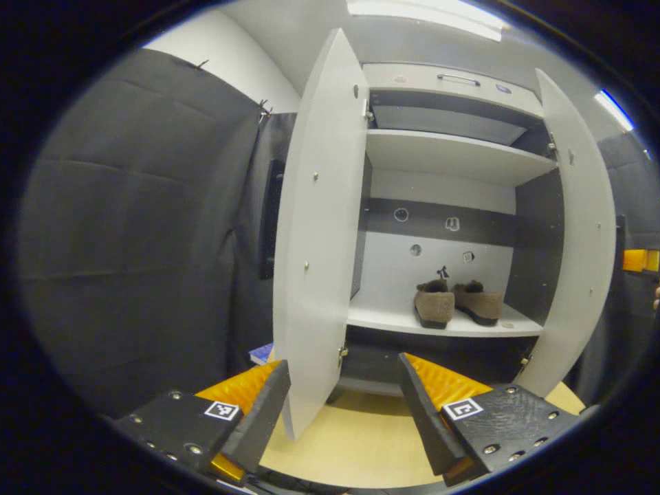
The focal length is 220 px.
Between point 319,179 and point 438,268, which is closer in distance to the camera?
point 319,179

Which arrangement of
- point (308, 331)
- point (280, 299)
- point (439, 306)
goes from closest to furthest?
1. point (280, 299)
2. point (308, 331)
3. point (439, 306)

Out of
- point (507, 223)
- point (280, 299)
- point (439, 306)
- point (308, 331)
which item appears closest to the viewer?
point (280, 299)

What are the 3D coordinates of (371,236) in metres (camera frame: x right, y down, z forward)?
(0.140, -0.044, 0.731)

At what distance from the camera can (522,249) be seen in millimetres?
526

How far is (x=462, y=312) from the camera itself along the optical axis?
515 mm

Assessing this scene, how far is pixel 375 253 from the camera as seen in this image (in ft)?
2.399

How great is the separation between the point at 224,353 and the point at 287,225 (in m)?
1.170

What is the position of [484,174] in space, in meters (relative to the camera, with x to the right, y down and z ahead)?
(0.509, -0.277, 0.560)

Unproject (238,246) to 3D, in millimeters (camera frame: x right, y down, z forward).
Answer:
(-480, -7, 1089)

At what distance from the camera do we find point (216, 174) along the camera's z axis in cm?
93.6

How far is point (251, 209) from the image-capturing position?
3.574ft

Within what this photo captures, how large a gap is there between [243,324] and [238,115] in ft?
4.478

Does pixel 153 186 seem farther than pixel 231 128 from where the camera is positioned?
No

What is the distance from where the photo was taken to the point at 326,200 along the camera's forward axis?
282 millimetres

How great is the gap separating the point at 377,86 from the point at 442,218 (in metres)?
0.518

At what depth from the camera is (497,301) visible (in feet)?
1.290

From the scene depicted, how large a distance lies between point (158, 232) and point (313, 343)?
2.646ft

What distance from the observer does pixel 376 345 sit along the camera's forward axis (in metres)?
0.667

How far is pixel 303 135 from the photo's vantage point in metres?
0.196

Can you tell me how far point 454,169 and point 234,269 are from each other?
3.701 ft

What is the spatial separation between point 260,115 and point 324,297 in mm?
1457

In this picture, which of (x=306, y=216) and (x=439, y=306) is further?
(x=439, y=306)
